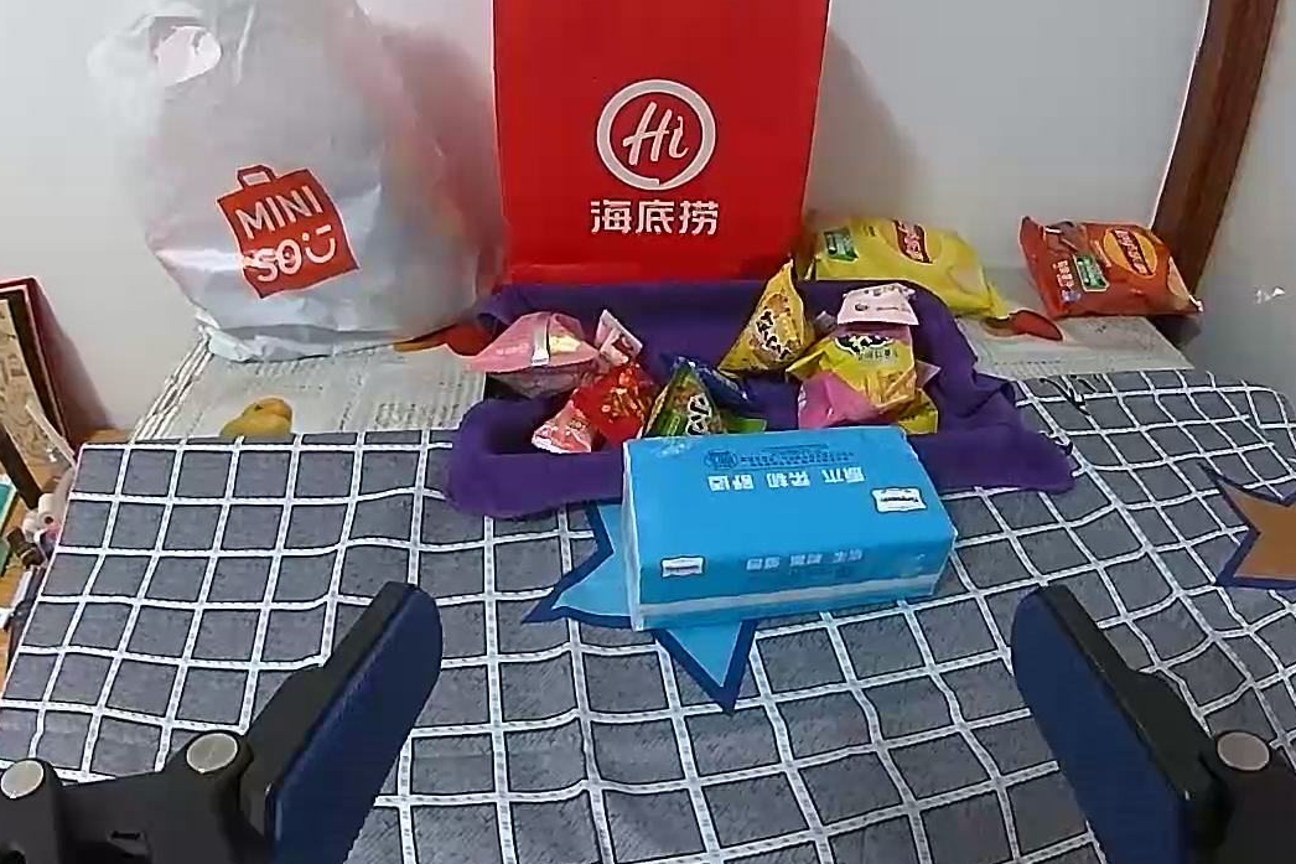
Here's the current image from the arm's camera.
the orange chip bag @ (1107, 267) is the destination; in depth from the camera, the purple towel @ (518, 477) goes farther
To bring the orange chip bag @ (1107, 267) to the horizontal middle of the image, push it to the left.
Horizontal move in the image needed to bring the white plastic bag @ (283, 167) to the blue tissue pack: right.
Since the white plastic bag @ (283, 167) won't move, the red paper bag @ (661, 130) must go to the left in the image to meet it.
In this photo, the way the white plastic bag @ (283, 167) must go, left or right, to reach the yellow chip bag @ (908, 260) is right.
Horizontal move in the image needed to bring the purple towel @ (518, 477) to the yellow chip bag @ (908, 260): right.
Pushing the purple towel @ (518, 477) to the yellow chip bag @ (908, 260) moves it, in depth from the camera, farther
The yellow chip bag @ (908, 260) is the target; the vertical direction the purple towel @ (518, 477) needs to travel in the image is up.
